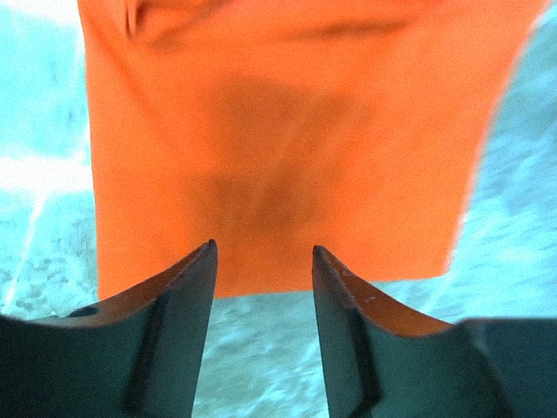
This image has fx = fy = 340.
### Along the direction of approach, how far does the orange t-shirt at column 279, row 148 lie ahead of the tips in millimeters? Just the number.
66

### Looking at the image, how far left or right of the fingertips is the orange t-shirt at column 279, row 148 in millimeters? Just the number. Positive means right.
6

